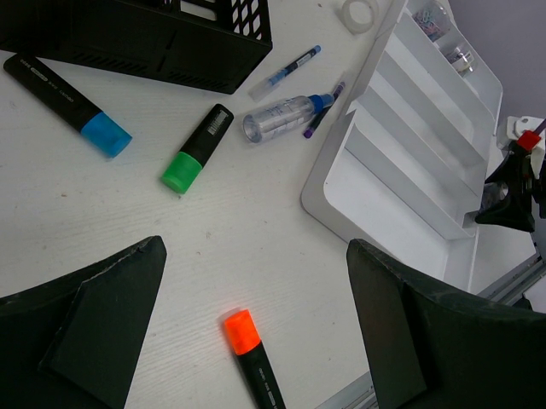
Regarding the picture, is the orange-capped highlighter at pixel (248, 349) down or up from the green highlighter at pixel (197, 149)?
down
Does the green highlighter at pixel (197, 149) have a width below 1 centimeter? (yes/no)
No
